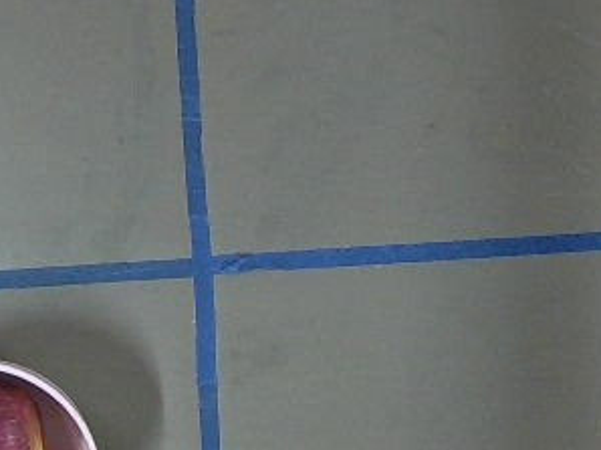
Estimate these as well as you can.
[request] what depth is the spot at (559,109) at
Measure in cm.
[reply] 50.2
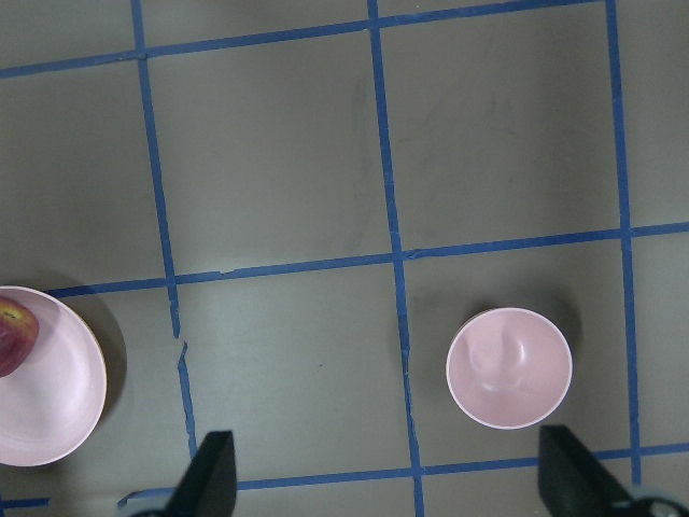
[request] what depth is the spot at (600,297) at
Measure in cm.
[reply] 52.5
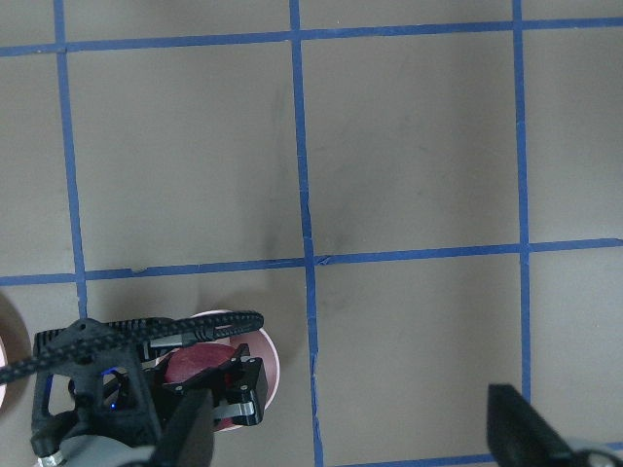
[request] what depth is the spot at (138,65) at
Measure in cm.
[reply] 46.9
